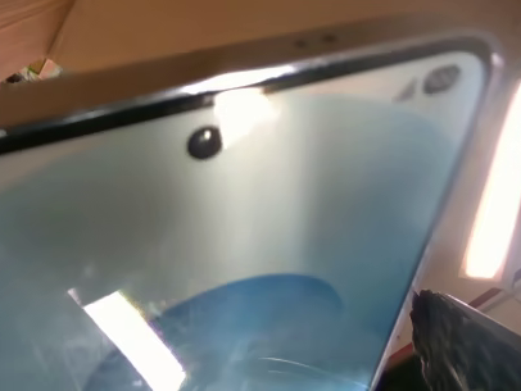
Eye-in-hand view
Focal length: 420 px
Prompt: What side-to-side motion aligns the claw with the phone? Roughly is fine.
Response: 1 centimeter to the left

